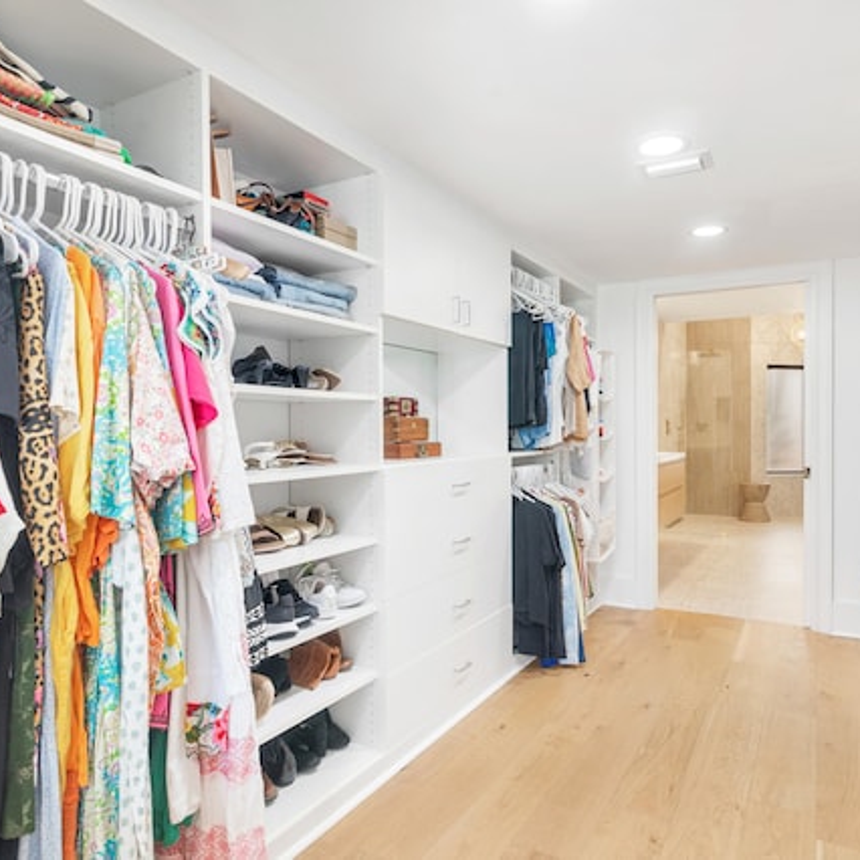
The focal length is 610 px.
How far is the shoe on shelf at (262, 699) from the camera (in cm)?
170.9
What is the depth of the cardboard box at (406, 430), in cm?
242.5
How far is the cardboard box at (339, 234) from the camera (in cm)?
199.9
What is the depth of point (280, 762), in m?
1.874
